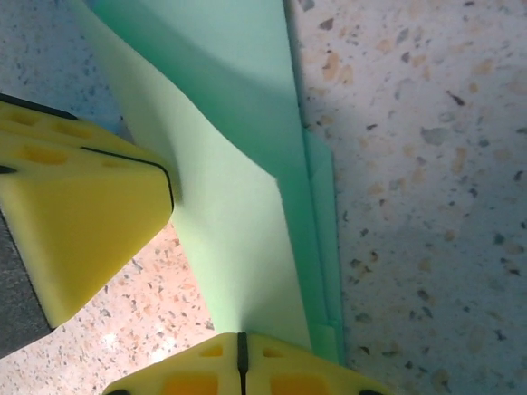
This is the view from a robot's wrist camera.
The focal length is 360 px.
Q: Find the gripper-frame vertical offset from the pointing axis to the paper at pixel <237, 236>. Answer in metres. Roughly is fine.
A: The gripper's vertical error to the paper at pixel <237, 236>, expressed in its own frame, is 0.03 m up.
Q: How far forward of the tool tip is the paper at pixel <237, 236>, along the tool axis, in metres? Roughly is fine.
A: Along the gripper's pointing direction, the paper at pixel <237, 236> lies ahead of the fingertips by 0.01 m.
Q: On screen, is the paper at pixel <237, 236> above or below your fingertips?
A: The paper at pixel <237, 236> appears above the fingertips in the image.
